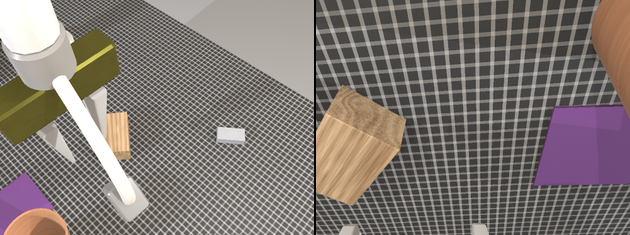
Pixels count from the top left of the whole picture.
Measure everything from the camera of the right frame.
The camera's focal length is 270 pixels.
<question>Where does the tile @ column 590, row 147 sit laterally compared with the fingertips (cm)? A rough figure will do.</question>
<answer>12 cm right or so.</answer>
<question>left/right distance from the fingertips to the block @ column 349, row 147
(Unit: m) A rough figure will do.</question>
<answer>It's 0.05 m left.</answer>
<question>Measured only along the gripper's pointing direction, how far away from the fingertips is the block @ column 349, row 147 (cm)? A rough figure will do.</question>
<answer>6 cm or so.</answer>
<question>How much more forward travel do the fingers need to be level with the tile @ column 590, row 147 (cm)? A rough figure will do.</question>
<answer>Estimated 9 cm.</answer>
